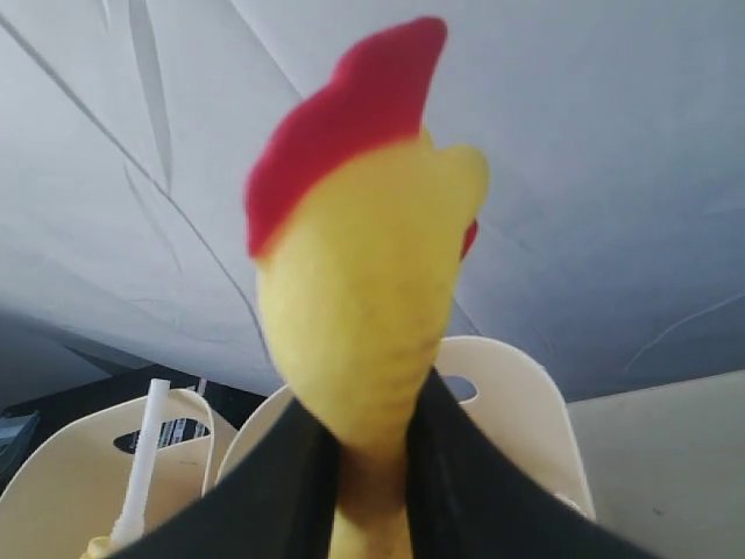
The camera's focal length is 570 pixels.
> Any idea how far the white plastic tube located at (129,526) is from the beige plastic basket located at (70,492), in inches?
Roughly 4.1 in.
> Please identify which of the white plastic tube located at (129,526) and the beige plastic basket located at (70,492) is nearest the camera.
The white plastic tube.
